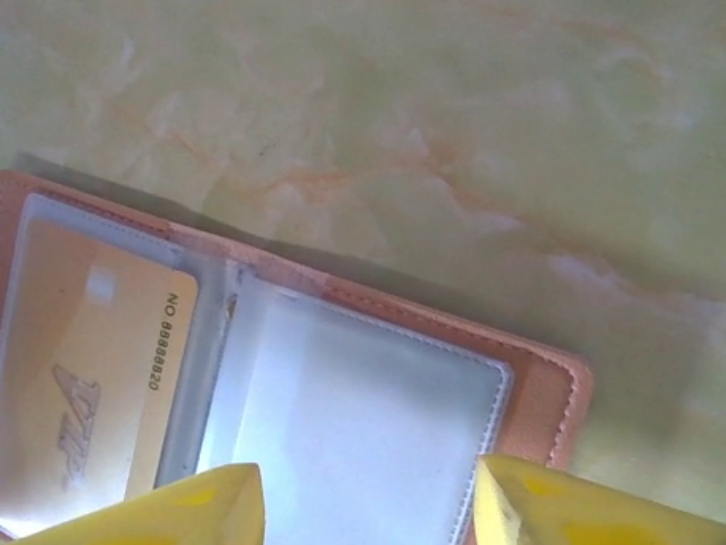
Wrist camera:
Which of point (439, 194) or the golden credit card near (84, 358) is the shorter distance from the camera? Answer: point (439, 194)
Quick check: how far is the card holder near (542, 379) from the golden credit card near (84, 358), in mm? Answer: 120 millimeters
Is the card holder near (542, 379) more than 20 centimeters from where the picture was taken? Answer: no
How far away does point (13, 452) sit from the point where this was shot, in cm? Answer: 18.2 centimeters
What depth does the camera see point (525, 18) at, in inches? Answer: 4.9 inches
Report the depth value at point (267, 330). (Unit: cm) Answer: 14.4 centimeters
